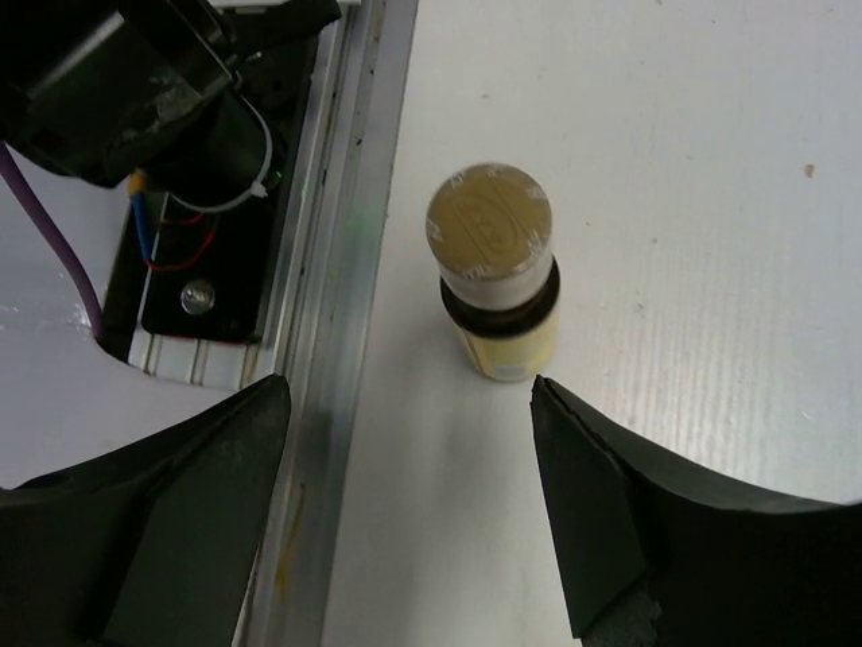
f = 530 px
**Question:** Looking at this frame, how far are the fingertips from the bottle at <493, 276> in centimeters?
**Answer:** about 4.8 cm

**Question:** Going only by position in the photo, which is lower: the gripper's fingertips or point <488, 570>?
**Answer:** point <488, 570>

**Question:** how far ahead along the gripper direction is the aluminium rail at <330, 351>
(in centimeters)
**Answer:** about 8.7 cm

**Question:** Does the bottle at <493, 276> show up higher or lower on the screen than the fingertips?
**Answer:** higher

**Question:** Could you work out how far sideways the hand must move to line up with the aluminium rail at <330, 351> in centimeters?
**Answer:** left 4.8 cm

